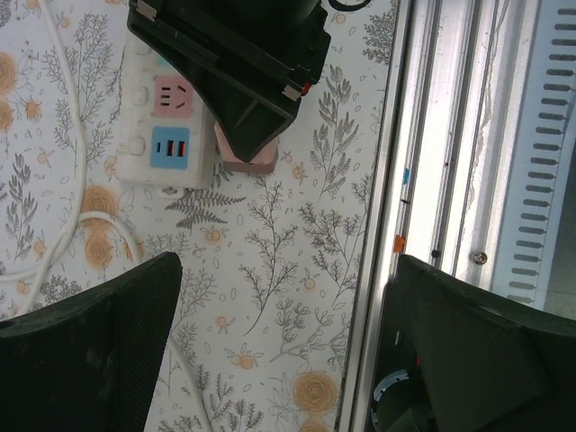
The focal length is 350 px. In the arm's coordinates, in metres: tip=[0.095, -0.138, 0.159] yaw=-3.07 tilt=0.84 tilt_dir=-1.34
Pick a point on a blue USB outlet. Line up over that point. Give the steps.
Blue USB outlet: at (171, 141)
Spot straight below the gripper: (323, 230)
Offset right in the picture ≈ -0.122 m
Offset up in the picture ≈ 0.075 m
Picture right, in the arm's axes = (cos(yaw), sin(yaw)) = (cos(-3.07), sin(-3.07)) = (-0.997, -0.072)
Picture up, in the arm's axes = (-sin(yaw), cos(yaw)) = (0.072, -0.997)
Move = offset right · picture right + offset up · picture up = -0.122 · (-0.997, -0.072) + 0.075 · (0.072, -0.997) = (0.127, -0.066) m
Target = tip + move = (0.095, -0.138) + (0.127, -0.066) = (0.222, -0.204) m
Length of the move = √(0.127² + (-0.066)²) = 0.143 m
Lined up before the move (within 0.02 m)? 0.143 ≥ 0.02, so no
